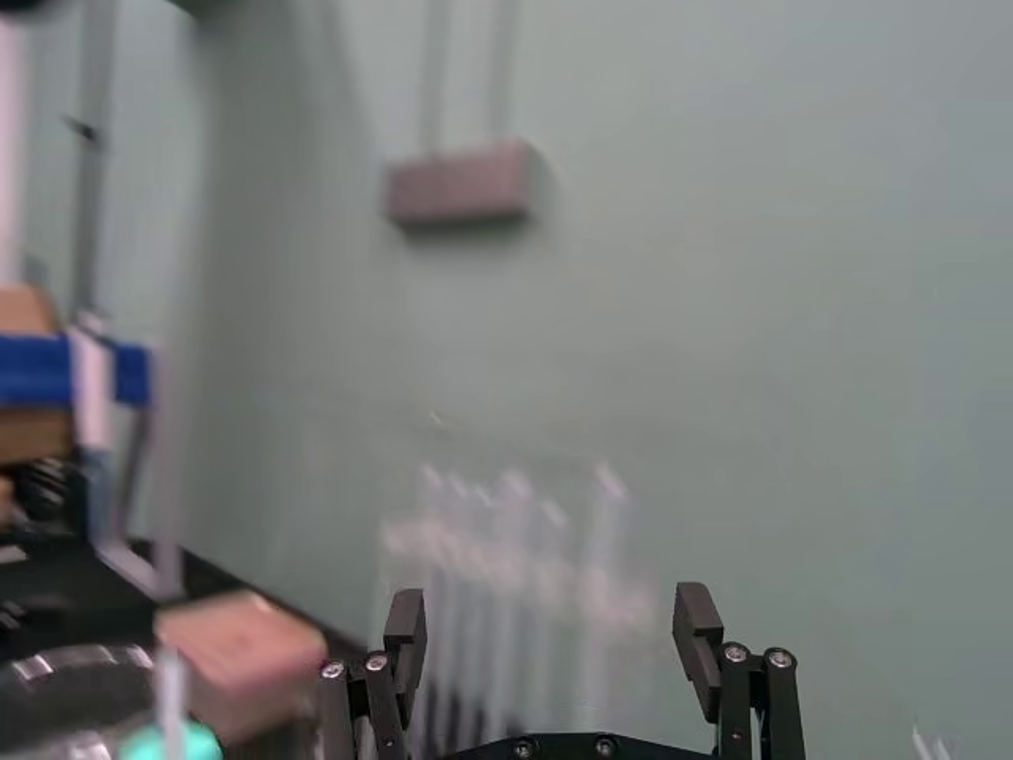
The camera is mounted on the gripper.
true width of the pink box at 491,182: 9.7 cm
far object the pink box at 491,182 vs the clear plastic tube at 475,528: the pink box
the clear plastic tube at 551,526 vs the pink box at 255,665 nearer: the clear plastic tube
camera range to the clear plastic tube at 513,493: 31.6 cm
